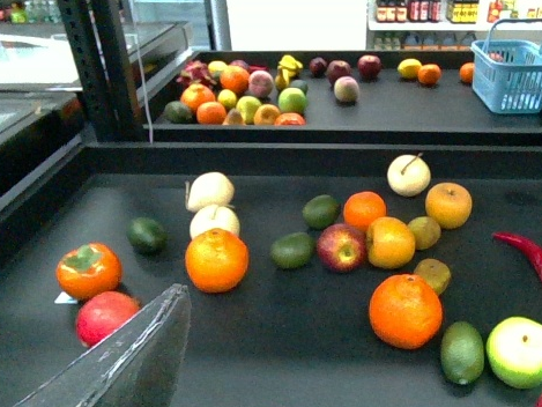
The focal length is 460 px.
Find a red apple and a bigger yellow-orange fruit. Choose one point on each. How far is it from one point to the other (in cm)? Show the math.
Red apple: at (339, 248), depth ≈ 73.0 cm
Bigger yellow-orange fruit: at (391, 244), depth ≈ 73.3 cm
Gap in the image plane ≈ 8.3 cm
Depth gap = 73.3 − 73.0 = 0.3 cm
Distance = √(gap in the image plane² + depth gap²) = √(8.3² + 0.3²) = 8.3 cm
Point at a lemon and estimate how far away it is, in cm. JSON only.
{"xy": [409, 68], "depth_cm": 168.2}
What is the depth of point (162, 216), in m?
0.91
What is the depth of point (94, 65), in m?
0.95
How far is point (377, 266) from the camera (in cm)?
75.5
